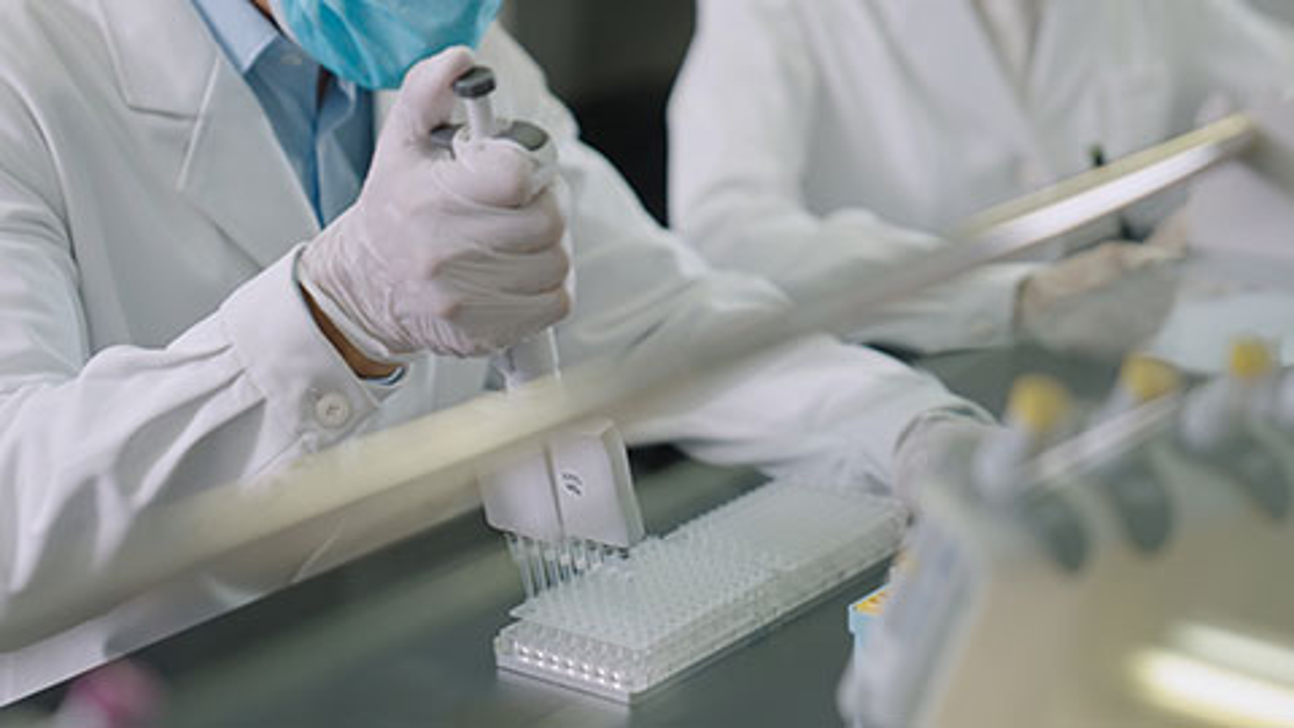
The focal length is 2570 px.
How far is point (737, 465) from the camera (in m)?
1.465
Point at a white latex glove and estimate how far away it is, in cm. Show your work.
Pixel: (440, 238)
Endpoints: (421, 351), (470, 55)
Span in pixels = sqrt((470 - 421)^2 + (351 - 55)^2) = 300 px
True span: about 14.5 cm
Distance from the camera = focal length * true span / span in pixels = 2570 * 14.5 / 300 = 124.2 cm
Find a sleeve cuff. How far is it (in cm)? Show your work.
Pixel: (295, 359)
Endpoints: (249, 281), (343, 438)
Span in pixels = sqrt((343 - 249)^2 + (438 - 281)^2) = 183 px
True span: about 8.9 cm
Distance from the camera = focal length * true span / span in pixels = 2570 * 8.9 / 183 = 125.0 cm
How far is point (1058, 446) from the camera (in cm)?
92.6
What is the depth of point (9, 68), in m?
1.407
